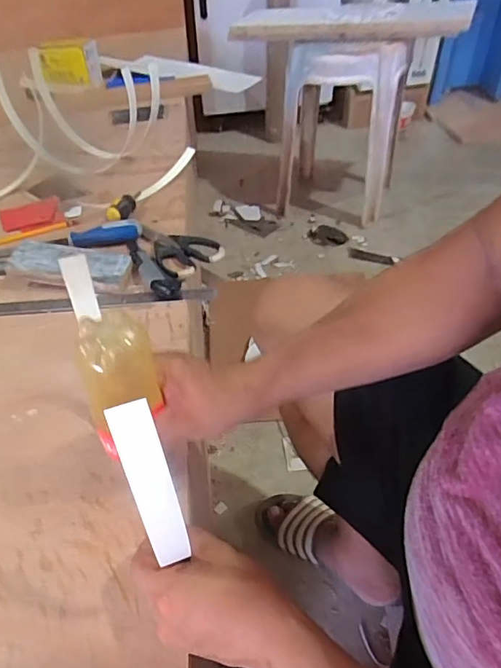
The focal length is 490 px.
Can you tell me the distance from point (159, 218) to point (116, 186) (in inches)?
6.22

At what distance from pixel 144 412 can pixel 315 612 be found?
0.612 m

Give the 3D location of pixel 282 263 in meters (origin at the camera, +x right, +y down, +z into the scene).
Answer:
(0.075, -0.178, 1.404)

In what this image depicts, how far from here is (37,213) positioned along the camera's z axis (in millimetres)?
854

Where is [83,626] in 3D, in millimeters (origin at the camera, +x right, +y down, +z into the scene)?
(-133, 233, 341)

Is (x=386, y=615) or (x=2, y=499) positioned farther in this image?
(x=386, y=615)

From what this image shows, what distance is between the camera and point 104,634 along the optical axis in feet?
1.109

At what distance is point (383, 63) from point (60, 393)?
1134mm

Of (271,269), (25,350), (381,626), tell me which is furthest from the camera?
(271,269)

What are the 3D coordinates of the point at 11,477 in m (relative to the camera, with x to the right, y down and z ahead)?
(-0.242, 0.145, 0.449)

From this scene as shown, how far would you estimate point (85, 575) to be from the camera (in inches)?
14.75

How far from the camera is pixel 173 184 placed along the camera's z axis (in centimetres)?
92.2

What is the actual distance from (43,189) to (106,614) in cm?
79.5

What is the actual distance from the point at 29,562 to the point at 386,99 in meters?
1.314

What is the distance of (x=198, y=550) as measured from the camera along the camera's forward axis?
0.333 m

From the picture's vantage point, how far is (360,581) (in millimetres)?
665

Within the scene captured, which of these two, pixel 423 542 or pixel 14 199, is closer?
pixel 423 542

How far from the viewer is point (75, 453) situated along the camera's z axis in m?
0.472

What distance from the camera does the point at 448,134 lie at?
1.891m

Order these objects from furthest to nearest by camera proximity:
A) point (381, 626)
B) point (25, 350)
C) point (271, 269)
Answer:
point (271, 269), point (381, 626), point (25, 350)

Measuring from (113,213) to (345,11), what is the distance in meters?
0.925

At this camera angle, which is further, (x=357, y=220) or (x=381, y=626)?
(x=357, y=220)

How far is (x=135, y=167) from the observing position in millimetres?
988
